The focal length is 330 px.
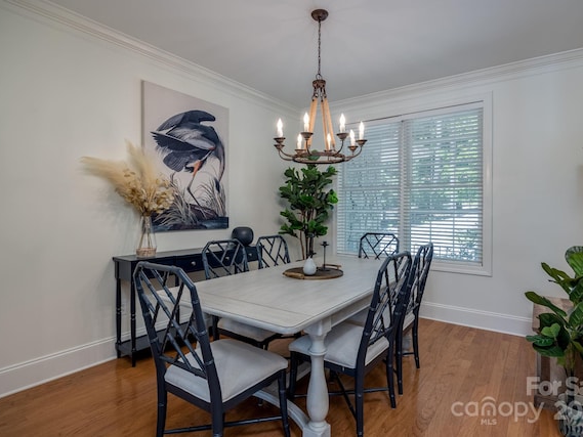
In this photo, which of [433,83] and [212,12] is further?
[433,83]

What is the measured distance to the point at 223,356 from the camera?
1690mm

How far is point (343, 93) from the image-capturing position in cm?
411

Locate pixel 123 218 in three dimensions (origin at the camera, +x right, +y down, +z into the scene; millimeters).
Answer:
(-1432, 1, 2892)

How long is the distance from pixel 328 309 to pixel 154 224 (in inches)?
82.4

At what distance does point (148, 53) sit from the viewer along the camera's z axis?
3.01 meters

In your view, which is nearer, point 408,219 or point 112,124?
point 112,124

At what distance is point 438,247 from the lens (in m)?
3.74

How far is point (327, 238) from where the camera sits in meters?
4.64

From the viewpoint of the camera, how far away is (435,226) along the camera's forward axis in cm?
374

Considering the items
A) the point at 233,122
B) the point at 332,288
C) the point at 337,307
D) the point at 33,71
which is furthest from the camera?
the point at 233,122

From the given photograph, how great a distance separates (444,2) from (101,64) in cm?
265

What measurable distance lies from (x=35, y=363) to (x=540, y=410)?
11.0ft

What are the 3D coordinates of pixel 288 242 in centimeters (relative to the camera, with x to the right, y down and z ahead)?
(-4, 33, 464)

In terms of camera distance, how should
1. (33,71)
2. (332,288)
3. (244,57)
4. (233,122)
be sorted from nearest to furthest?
1. (332,288)
2. (33,71)
3. (244,57)
4. (233,122)

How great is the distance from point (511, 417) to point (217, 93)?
3750mm

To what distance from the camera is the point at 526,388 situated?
2.20 metres

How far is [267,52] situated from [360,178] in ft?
6.55

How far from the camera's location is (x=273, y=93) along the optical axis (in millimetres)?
4142

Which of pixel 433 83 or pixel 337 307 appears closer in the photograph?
pixel 337 307

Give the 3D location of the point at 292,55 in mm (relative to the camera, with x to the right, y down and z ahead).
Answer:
(15, -1530, 3112)

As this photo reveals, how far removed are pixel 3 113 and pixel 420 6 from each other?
2.94 metres

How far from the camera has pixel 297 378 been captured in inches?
84.2
